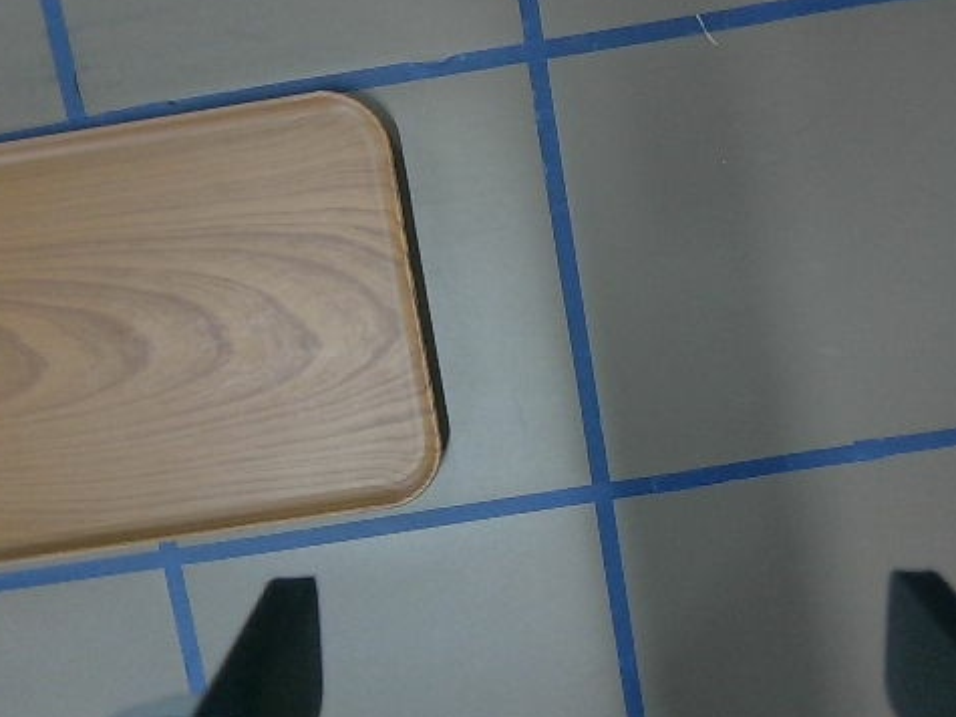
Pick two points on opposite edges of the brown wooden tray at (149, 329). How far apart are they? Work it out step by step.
Real span ≈ 22.4 cm
Edge pixels: (108, 127), (168, 535)
Span in the image = √((168 − 108)² + (535 − 127)²) = 412 px
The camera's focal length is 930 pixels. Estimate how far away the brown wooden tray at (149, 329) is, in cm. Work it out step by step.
Distance from the camera = focal length × real span / span in the image = 930 × 22.4 / 412 = 50.6 cm
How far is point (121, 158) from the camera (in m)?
0.490
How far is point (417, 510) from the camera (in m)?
0.514
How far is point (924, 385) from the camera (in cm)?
50.4
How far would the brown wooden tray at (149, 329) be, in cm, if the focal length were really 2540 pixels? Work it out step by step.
Distance from the camera = focal length × real span / span in the image = 2540 × 22.4 / 412 = 138.1 cm
